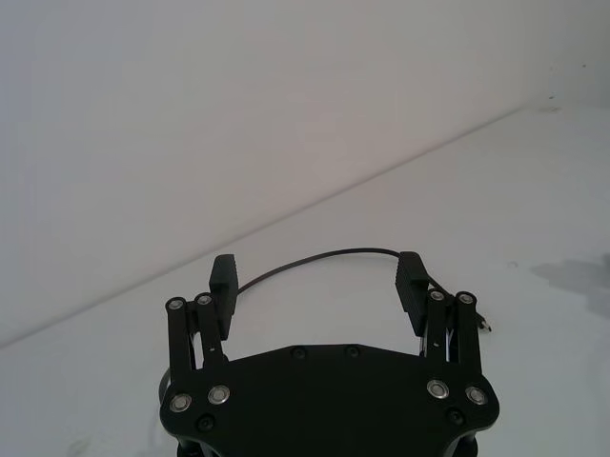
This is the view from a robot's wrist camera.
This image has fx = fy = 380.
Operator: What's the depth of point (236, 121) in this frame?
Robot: About 0.431 meters
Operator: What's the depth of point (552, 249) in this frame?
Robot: About 0.354 meters
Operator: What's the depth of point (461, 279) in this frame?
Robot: About 0.335 meters
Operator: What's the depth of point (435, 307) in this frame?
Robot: About 0.139 meters
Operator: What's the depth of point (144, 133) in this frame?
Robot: About 0.384 meters
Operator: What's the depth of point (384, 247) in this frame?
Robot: About 0.404 meters
